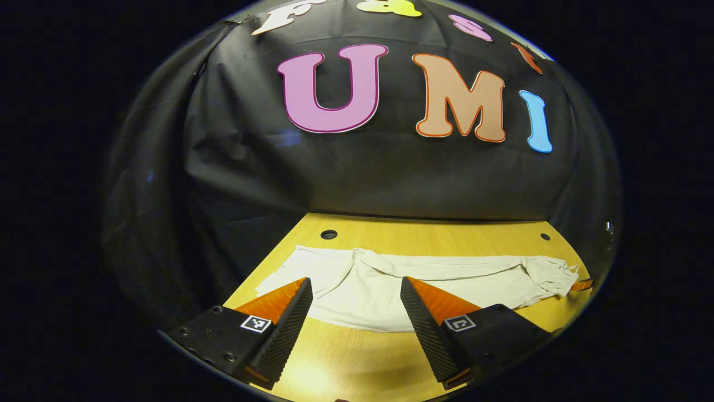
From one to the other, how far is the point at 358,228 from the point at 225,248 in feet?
1.900

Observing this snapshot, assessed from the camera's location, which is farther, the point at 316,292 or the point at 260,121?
the point at 260,121

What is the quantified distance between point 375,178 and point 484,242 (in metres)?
0.416

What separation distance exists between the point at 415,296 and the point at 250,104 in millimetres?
679

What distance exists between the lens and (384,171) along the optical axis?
1.629 ft

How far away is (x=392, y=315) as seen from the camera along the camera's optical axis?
260mm

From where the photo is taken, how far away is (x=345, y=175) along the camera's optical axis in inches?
20.46

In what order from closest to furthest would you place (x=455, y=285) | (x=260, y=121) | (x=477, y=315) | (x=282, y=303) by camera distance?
(x=477, y=315) < (x=282, y=303) < (x=455, y=285) < (x=260, y=121)

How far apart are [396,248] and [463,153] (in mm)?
361

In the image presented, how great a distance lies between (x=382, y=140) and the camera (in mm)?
448

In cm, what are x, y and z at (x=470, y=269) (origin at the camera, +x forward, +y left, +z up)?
(35.3, -28.1, -18.2)

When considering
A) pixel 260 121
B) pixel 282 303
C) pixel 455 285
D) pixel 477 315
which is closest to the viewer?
pixel 477 315

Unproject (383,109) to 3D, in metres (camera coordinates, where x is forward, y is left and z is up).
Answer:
(0.400, -0.068, 0.280)

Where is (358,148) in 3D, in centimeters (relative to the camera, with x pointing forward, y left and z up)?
(46.8, -0.4, 17.6)

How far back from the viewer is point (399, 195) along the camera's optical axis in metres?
0.530

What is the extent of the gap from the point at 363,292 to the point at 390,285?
0.059 metres

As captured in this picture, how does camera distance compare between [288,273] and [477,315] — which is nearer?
[477,315]

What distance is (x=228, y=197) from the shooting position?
54.4cm

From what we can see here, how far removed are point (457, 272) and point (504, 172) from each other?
1.281 feet

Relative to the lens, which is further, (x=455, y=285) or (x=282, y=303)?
(x=455, y=285)

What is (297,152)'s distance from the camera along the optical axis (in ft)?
1.638

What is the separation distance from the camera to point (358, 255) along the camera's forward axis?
0.413m

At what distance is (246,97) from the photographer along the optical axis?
16.16 inches
